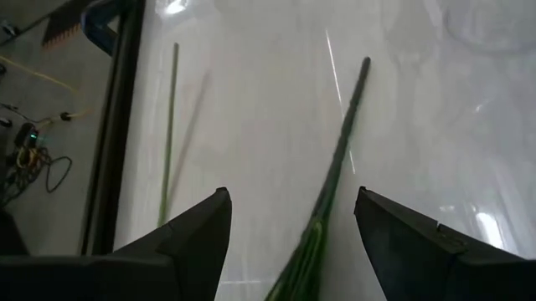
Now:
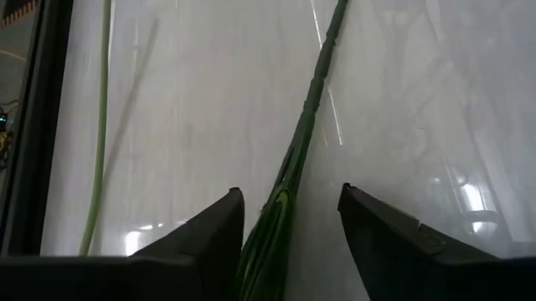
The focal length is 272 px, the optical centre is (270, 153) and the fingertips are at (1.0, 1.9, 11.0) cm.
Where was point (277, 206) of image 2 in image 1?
[314, 233]
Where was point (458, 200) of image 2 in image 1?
[473, 228]
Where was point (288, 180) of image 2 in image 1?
[322, 213]
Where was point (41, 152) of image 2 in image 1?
[114, 175]
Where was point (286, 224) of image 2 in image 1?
[320, 249]
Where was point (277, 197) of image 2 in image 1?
[314, 226]
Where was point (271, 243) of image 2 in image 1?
[308, 266]
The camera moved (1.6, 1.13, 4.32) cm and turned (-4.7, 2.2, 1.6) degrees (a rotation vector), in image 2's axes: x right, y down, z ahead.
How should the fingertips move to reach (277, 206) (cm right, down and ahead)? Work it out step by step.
Same point in image 1: (314, 233)
Lens distortion: small
Without the rotation = (314, 233) rotated by (4.7, -2.2, -1.6) degrees = (304, 208)
Shift in x = 304 − 277 = 27 px
Pixels from centre = 304 − 270 = 34 px
Depth = (focal length × move right − pixels from centre × move ahead) / shift = (272 × 1.6 − 34 × 4.32) / 27 = (435.2 − 146.88) / 27 = 288.32 / 27 = 10.7 cm
Right of the camera = (x − centre x) × depth / focal length = (277 − 270) × 10.7 / 272 = 0.3 cm
Down from the camera = (y − centre y) × depth / focal length = (206 − 153) × 10.7 / 272 = 2.1 cm
Offset = (right, down, depth) − fingertips = (0.3, 2.1, 10.7) − (1.0, 1.9, 11.0) = (-0.7, 0.2, -0.3) cm
If I closed now, would that point be between the fingertips? yes
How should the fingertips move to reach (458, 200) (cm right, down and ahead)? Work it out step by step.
Same point in image 1: (473, 228)
Lens distortion: small
Without the rotation = (473, 228) rotated by (4.7, -2.2, -1.6) degrees = (455, 198)
Shift in x = 455 − 458 = -3 px, too small to triangulate
Depth ≈ 9.6 cm
Right of the camera = (x − centre x) × depth / focal length = (458 − 270) × 9.6 / 272 = 6.6 cm
Down from the camera = (y − centre y) × depth / focal length = (200 − 153) × 9.6 / 272 = 1.7 cm
Offset = (right, down, depth) − fingertips = (6.6, 1.7, 9.6) − (1.0, 1.9, 11.0) = (5.6, -0.2, -1.4) cm
If I closed now, would that point be between the fingertips? no
